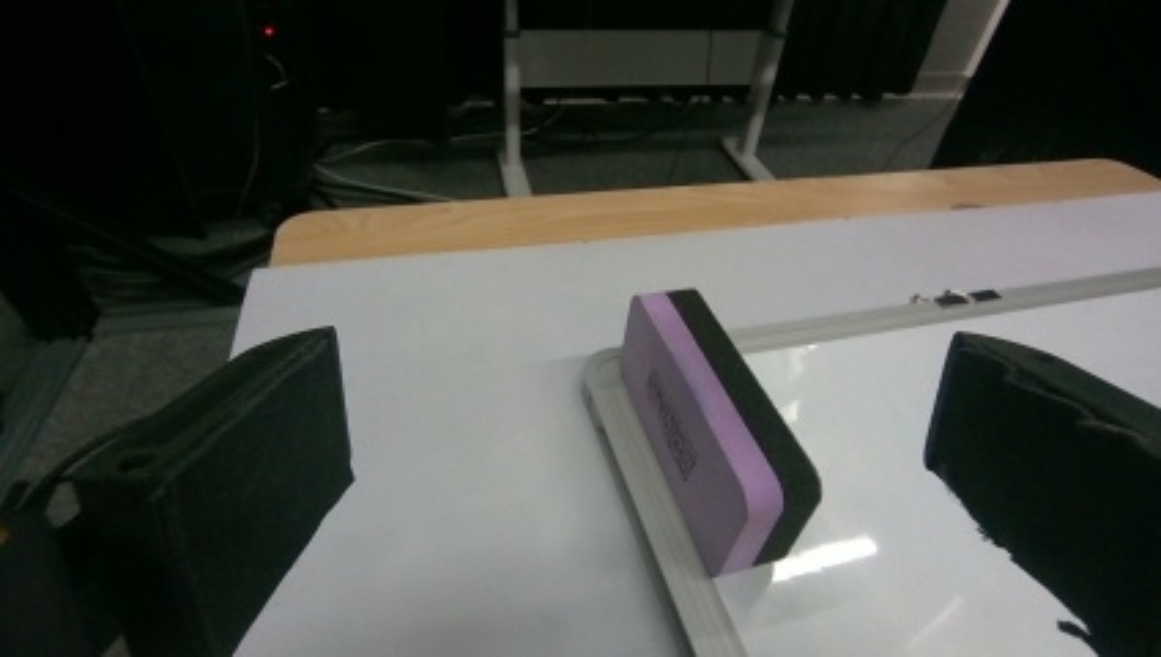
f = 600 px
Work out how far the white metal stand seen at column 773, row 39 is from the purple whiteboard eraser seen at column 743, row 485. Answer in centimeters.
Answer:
178.4 cm
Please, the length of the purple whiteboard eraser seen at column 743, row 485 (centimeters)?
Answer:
11.0 cm
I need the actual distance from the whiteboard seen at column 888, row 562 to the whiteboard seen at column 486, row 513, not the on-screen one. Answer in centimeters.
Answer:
15.4 cm
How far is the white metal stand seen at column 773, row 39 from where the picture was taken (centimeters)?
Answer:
166.5 cm
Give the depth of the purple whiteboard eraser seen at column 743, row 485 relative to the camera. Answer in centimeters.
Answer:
18.4 cm
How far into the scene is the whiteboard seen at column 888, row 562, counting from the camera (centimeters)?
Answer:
22.2 cm
